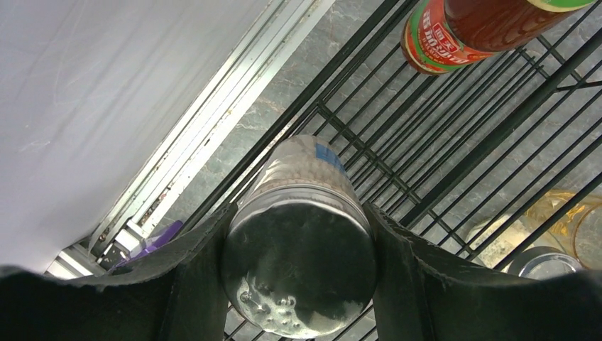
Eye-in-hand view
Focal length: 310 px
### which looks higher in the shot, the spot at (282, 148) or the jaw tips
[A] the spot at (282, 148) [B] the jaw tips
A

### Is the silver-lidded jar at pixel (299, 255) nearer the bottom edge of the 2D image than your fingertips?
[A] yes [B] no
A

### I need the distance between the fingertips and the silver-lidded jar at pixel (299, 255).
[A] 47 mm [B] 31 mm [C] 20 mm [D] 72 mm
A

